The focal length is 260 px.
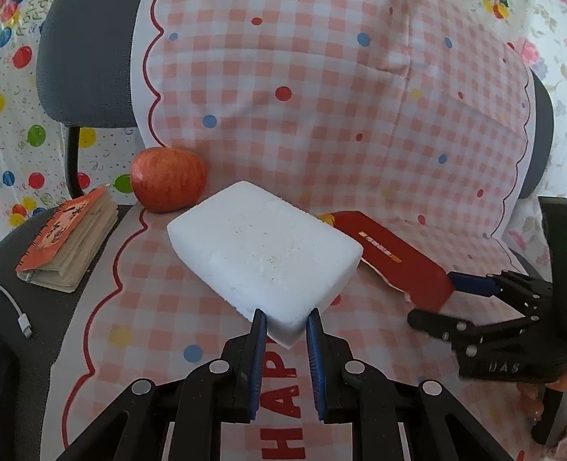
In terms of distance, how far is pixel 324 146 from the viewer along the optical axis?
0.260m

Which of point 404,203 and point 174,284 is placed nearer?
point 174,284

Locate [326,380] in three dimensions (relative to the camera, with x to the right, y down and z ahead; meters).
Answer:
(0.013, 0.046, 0.069)

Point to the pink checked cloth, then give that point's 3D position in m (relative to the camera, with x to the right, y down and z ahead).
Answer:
(324, 95), at (0.040, -0.132, 0.224)

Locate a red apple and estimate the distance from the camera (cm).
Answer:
[168, 183], 22.4 cm

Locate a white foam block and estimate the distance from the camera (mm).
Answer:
(262,258), 126 mm

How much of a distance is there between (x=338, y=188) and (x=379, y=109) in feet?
0.356

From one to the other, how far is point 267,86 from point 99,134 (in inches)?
12.95

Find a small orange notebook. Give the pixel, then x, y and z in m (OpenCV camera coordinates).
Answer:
[70,241], at (-0.169, 0.004, 0.153)

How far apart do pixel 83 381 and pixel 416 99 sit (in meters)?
0.388

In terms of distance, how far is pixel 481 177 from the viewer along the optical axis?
0.305 meters

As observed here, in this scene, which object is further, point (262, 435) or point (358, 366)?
point (262, 435)

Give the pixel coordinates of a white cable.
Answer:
(24, 323)

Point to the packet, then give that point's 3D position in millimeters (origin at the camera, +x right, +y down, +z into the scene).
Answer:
(399,258), at (111, 25, 227)

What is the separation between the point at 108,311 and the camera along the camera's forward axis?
0.144m

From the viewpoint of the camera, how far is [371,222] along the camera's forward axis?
0.275 meters

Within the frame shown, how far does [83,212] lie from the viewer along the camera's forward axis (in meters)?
0.174

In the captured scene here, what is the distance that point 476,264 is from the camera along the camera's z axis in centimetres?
28.0

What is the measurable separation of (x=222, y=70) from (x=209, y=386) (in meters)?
0.246

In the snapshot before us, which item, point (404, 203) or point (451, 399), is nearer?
point (451, 399)

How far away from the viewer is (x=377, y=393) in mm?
58

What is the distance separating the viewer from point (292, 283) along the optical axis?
11.7 cm

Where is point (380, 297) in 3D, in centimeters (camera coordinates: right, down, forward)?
(7.7, 5.2, 18.8)
